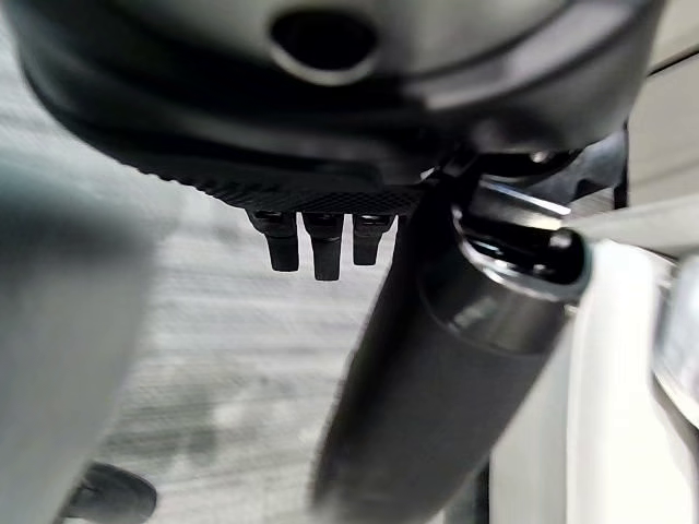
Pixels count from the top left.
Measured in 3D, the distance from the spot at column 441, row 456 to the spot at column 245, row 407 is 55.3 cm.
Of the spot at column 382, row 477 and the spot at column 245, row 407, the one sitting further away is the spot at column 245, row 407.
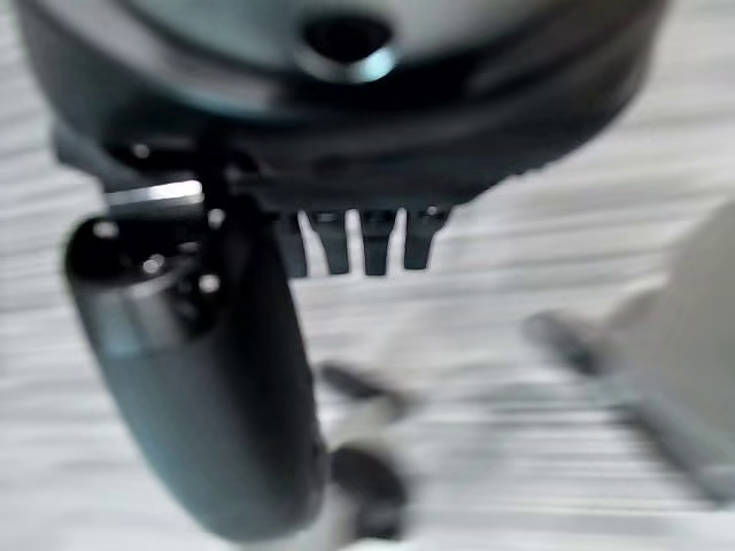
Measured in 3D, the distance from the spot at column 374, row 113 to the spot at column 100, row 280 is 5.1 cm.
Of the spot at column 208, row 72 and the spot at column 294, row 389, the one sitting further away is the spot at column 294, row 389.
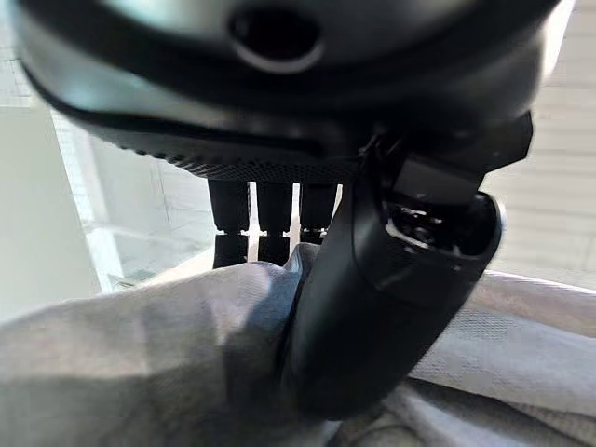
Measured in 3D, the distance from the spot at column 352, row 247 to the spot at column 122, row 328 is 7.8 cm.
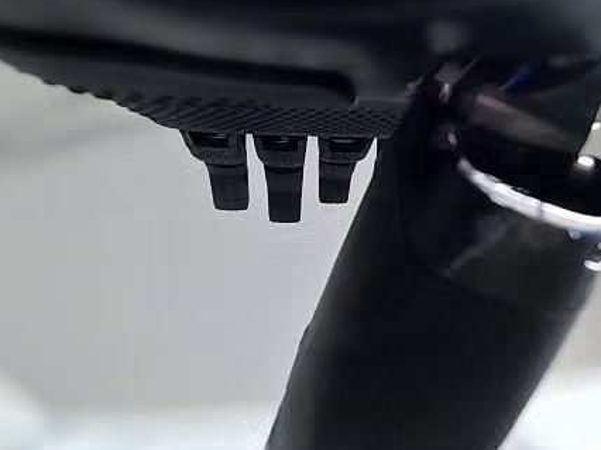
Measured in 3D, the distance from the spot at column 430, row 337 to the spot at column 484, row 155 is 3.2 cm.
